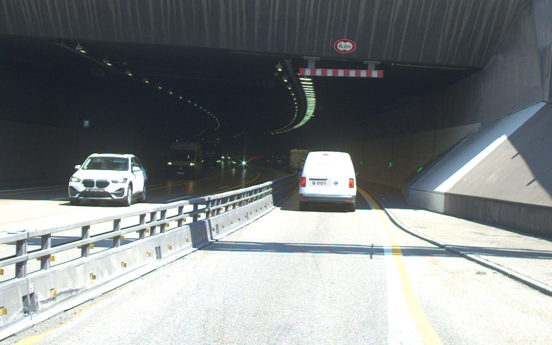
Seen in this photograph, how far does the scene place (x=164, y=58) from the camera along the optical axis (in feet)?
150

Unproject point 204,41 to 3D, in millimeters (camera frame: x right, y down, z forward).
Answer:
(-2506, -4536, 40374)

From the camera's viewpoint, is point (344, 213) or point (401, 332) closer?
point (401, 332)

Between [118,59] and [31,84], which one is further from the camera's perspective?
[31,84]

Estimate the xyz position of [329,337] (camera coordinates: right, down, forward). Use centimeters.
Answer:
(48, 148, 1048)

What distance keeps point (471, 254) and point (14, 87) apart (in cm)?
4030

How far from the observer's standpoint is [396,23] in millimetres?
38863

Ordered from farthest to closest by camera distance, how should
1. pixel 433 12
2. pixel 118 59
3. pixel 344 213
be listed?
1. pixel 118 59
2. pixel 433 12
3. pixel 344 213

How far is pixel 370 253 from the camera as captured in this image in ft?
68.0

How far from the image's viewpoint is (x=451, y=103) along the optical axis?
5075cm

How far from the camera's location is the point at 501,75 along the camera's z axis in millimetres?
40184

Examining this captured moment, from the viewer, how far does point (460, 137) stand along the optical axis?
47583 millimetres

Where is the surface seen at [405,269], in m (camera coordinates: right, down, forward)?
(1.98, 1.47, 17.73)

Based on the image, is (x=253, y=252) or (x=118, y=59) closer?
(x=253, y=252)

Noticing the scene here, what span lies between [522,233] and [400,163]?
42527mm

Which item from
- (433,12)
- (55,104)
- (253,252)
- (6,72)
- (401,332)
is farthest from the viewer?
(55,104)

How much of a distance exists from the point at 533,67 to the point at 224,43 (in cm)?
1059

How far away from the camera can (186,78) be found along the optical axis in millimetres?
55572

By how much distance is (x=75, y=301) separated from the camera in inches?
461

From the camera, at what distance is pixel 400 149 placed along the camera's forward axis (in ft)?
235

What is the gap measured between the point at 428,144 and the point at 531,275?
4127 centimetres

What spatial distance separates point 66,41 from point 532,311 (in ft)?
101

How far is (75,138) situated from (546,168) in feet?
149
